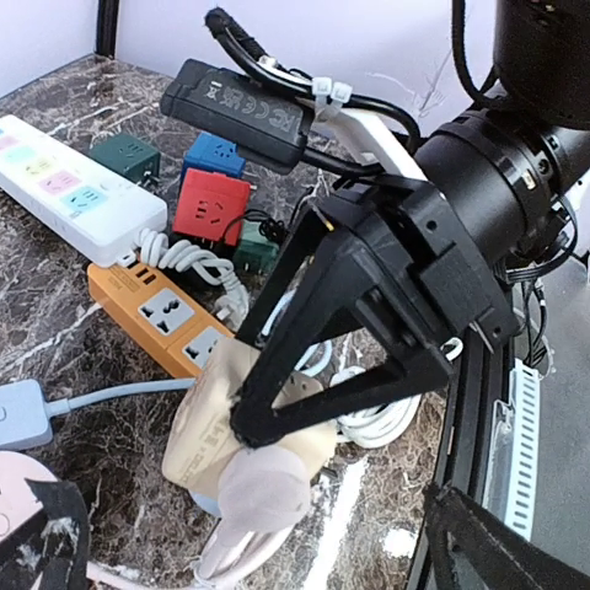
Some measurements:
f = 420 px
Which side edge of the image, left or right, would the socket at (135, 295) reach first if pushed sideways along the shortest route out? left
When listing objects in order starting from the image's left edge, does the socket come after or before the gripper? before
